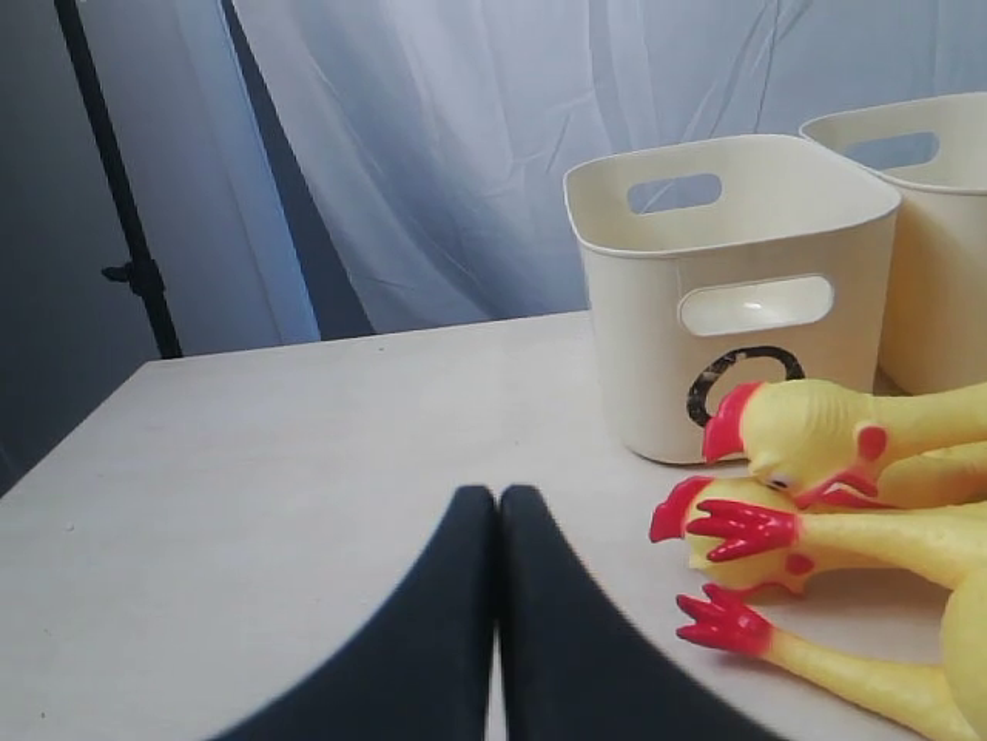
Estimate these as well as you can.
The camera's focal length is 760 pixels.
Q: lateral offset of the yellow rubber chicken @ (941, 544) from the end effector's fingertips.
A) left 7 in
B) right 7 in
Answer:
B
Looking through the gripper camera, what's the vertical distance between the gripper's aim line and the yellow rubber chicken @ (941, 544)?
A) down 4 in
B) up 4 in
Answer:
A
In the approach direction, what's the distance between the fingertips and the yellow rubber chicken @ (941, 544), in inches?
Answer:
6 in
